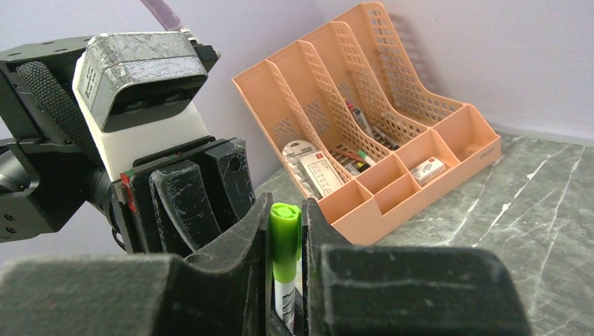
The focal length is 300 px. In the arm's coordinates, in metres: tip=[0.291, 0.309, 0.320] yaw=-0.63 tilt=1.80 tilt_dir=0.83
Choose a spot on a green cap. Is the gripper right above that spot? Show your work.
Green cap: at (285, 213)
Spot straight below the gripper: below the picture
Gap right in the picture ≈ 0.005 m
Gap up in the picture ≈ -0.020 m (measured in the arm's xy plane; from this camera angle, the point appears above the landing spot)
Picture right, in the arm's axes = (cos(yaw), sin(yaw)) = (cos(-0.63), sin(-0.63)) = (0.808, -0.589)
Picture up, in the arm's axes = (-sin(yaw), cos(yaw)) = (0.589, 0.808)
Move = gap right × picture right + gap up × picture up = 0.005 × (0.808, -0.589) + (-0.020) × (0.589, 0.808) = (-0.008, -0.019) m
Goal = tip + move = (0.291, 0.309) + (-0.008, -0.019) = (0.283, 0.290) m
Distance to move = √((-0.008)² + (-0.019)²) = 0.021 m
Lined up (within 0.02 m)? 0.021 ≥ 0.02, so no
